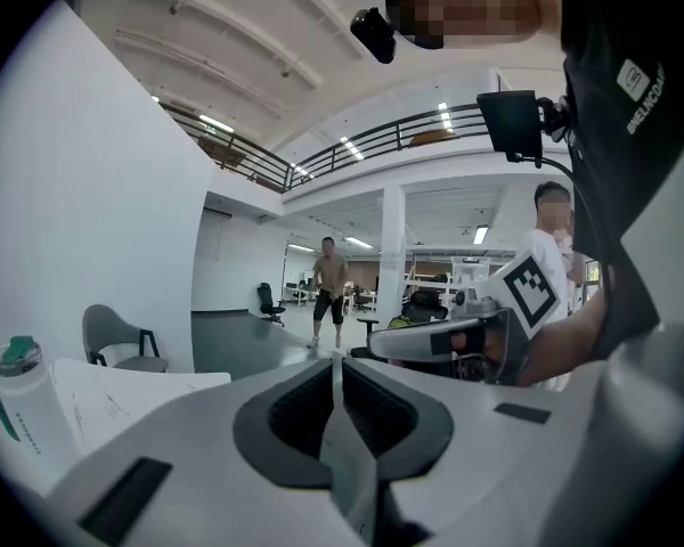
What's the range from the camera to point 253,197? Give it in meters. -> 2.975
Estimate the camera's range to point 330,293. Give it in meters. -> 2.986
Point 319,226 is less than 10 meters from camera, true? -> Yes.
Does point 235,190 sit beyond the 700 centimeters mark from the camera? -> No.
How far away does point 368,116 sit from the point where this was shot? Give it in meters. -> 4.101
